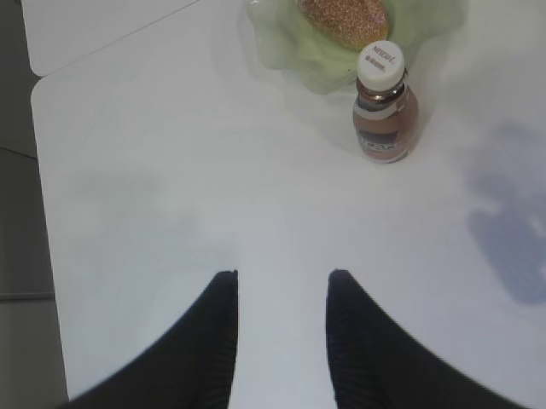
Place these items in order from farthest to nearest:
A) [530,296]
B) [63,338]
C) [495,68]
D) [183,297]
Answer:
[63,338] → [183,297] → [495,68] → [530,296]

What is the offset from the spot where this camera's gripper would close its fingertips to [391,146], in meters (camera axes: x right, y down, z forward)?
(0.105, -0.072, 0.262)

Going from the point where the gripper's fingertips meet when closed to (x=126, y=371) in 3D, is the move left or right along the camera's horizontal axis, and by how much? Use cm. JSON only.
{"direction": "left", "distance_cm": 2.7}

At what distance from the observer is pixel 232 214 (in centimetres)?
47.8

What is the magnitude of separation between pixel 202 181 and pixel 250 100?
112 millimetres

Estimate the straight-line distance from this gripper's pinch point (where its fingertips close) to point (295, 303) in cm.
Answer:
32.5

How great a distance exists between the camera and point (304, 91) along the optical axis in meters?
0.485

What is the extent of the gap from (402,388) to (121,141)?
53.8 cm

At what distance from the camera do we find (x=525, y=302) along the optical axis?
0.373 m

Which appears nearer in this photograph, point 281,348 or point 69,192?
point 281,348

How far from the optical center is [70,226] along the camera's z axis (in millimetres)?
544

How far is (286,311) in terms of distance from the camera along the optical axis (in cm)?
43.5

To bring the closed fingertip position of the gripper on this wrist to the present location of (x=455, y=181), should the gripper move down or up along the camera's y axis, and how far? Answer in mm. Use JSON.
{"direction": "up", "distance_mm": 41}

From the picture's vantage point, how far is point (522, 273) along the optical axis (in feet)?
1.244

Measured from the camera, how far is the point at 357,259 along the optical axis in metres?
0.425

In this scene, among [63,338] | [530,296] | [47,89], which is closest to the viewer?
[530,296]

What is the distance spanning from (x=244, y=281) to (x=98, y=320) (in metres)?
0.189

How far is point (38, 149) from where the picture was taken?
0.590 m

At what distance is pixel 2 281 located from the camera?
2.791 feet

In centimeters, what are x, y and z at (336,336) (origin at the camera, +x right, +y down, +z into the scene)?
(1.6, 3.6, 10.4)

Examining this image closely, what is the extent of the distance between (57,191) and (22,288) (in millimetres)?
452

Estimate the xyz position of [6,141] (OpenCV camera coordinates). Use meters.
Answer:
(-0.661, -0.122, 1.049)

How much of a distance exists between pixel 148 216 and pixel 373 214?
0.268 metres

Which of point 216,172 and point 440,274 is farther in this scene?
point 216,172

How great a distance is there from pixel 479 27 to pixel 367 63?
225 mm

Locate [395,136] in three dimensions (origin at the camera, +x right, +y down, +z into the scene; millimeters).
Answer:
(105, -47, 363)

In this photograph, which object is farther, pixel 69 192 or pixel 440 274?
pixel 69 192
